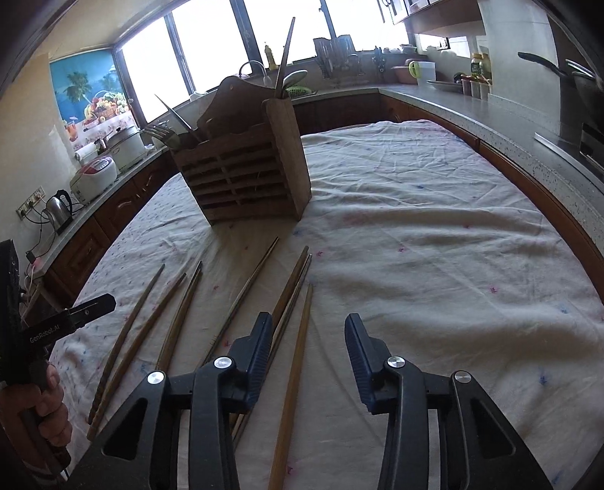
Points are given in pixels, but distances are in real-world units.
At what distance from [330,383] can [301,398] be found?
0.020m

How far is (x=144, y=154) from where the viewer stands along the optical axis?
125.4 centimetres

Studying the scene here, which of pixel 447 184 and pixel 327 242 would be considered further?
pixel 447 184

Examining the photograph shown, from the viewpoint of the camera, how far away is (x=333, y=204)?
0.269m

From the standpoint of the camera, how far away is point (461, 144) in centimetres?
34.0

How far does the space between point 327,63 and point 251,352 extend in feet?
5.489

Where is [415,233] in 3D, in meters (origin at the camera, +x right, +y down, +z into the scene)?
(0.103, -0.024, 0.203)

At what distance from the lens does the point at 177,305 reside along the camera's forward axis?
0.685 ft

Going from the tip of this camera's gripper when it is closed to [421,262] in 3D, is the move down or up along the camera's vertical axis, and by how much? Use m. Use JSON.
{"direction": "up", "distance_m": 0.034}

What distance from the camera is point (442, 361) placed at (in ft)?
0.387

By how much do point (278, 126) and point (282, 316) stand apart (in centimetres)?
17.5

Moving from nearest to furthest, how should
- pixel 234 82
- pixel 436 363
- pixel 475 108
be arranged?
pixel 436 363, pixel 234 82, pixel 475 108

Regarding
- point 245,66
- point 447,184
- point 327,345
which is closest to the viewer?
point 327,345

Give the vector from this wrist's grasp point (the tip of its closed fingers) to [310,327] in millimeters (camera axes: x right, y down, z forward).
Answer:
(2, 13, 33)

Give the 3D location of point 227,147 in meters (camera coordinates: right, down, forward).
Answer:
(-0.084, -0.117, 0.214)

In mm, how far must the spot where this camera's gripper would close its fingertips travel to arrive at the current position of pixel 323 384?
43

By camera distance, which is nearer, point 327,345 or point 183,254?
point 327,345

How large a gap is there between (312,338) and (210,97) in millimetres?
2023

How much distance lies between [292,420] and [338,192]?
0.252m

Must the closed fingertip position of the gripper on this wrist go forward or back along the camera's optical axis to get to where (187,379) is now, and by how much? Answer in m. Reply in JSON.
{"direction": "back", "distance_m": 0.061}

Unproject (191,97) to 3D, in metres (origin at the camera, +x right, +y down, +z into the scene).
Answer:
(-0.995, -1.396, 1.465)

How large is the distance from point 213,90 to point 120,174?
3.213 feet

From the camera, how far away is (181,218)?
0.357 m

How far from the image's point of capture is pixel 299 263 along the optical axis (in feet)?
0.695

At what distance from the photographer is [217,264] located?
9.49 inches

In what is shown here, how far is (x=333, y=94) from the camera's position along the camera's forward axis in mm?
1010

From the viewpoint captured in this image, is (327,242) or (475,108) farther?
(475,108)
